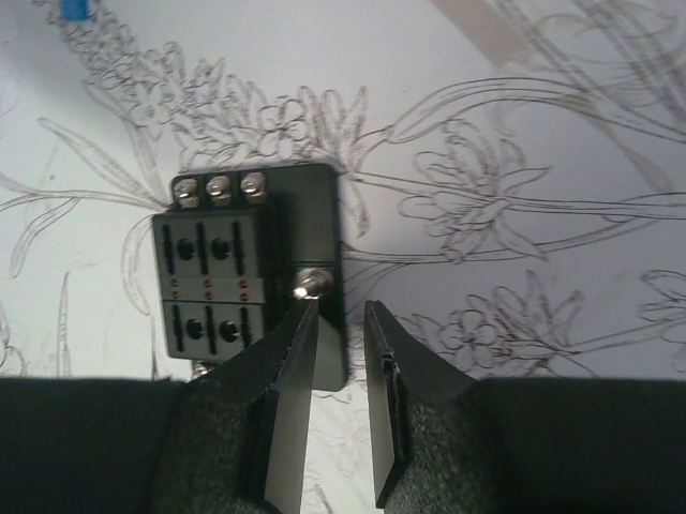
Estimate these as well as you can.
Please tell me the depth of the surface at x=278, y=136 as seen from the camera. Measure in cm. Approx. 15.7 cm.
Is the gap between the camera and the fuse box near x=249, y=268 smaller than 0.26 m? Yes.
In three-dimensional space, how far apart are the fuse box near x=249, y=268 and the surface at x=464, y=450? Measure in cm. Approx. 11.0 cm.
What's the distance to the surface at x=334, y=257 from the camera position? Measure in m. Approx. 0.153 m.
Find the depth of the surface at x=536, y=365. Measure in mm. Approx. 140 mm.
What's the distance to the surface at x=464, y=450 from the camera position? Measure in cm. Approx. 4.9 cm.
